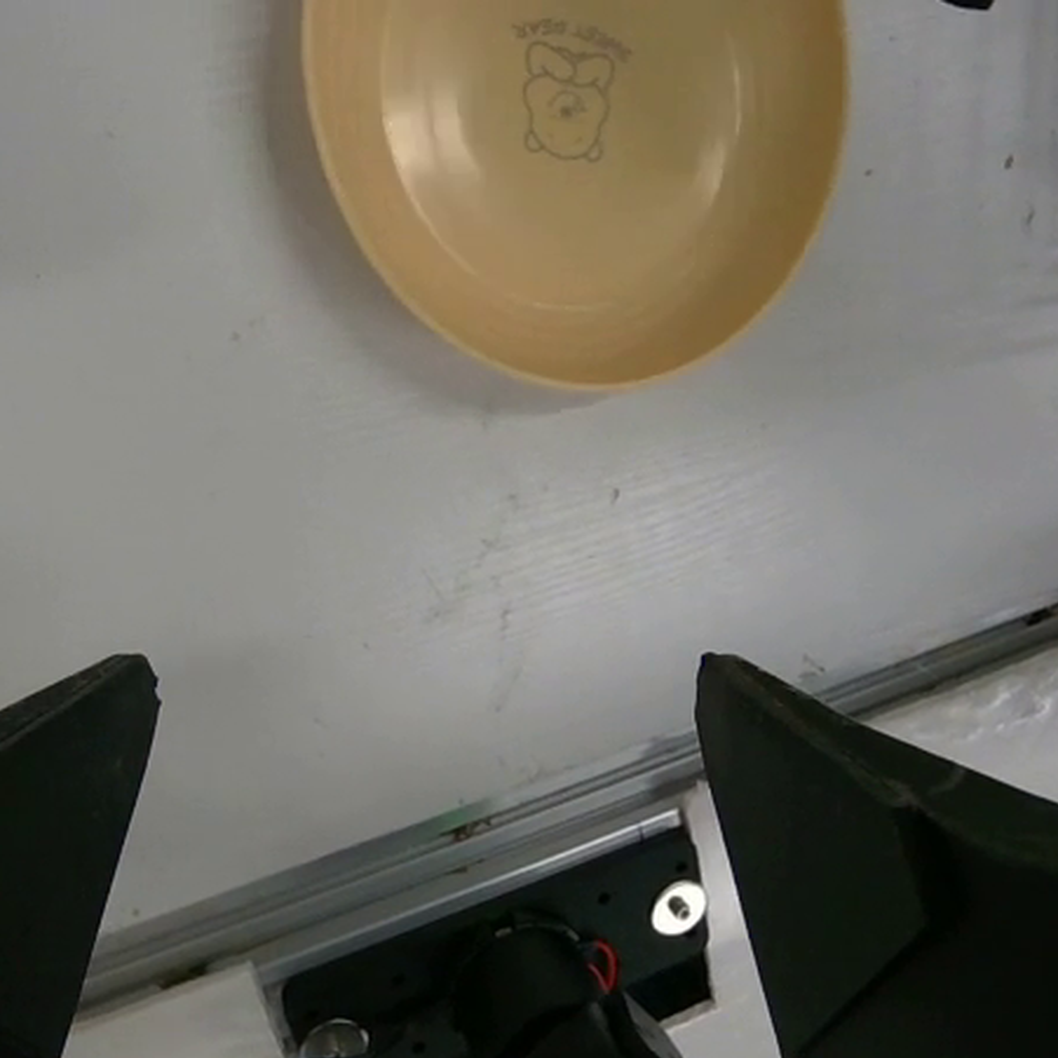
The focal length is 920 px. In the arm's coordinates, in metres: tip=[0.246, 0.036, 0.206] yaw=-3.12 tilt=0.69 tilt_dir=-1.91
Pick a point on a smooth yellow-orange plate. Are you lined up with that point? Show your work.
Smooth yellow-orange plate: pixel (585, 186)
Going straight down, the gripper lands at: (290, 491)
Error right in the image ≈ 0.109 m
Error up in the image ≈ 0.106 m
Image right, in the arm's axes = (cos(yaw), sin(yaw)) = (cos(-3.12), sin(-3.12)) = (-1.000, -0.022)
Image up, in the arm's axes = (-sin(yaw), cos(yaw)) = (0.022, -1.000)
Move = error right × image right + error up × image up = 0.109 × (-1.000, -0.022) + 0.106 × (0.022, -1.000) = (-0.107, -0.108) m
Goal = tip + move = (0.246, 0.036) + (-0.107, -0.108) = (0.139, -0.072) m
Distance to move = √((-0.107)² + (-0.108)²) = 0.152 m
Lined up (within 0.02 m)? 0.152 ≥ 0.02, so no
